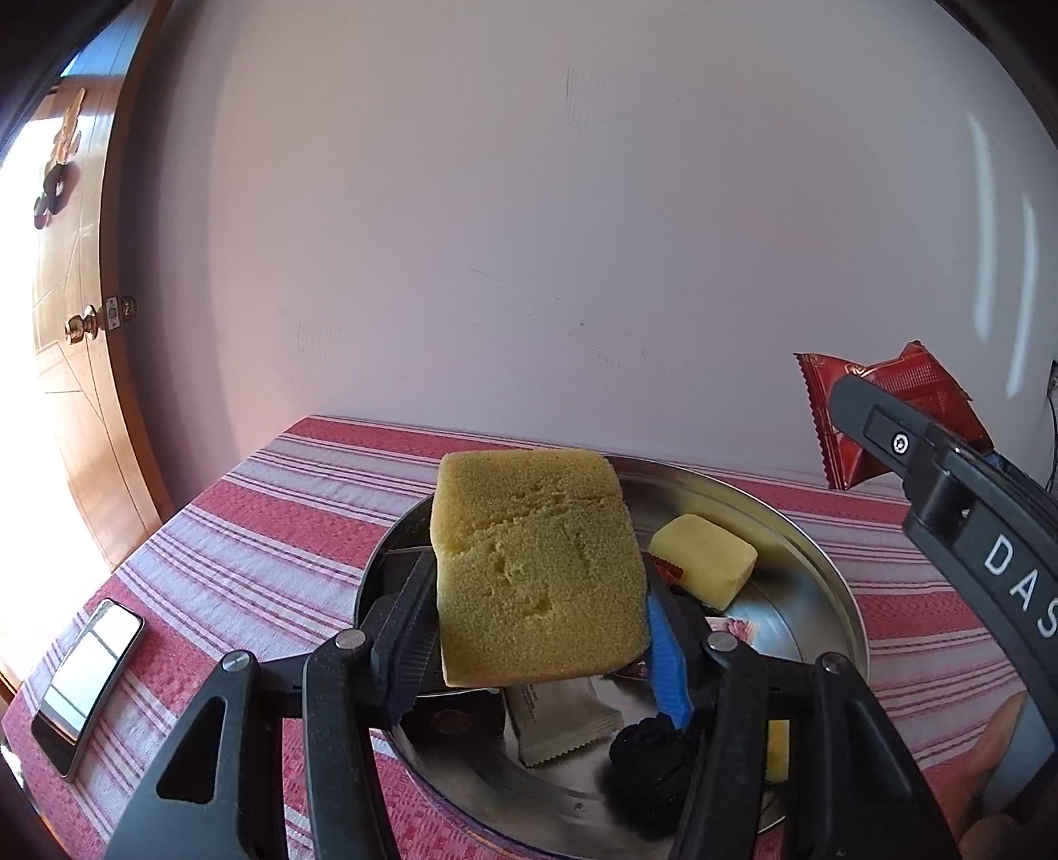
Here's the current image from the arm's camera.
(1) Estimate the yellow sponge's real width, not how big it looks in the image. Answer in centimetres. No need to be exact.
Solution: 5 cm
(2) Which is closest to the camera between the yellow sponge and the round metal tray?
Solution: the yellow sponge
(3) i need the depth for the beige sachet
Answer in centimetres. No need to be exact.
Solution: 16 cm
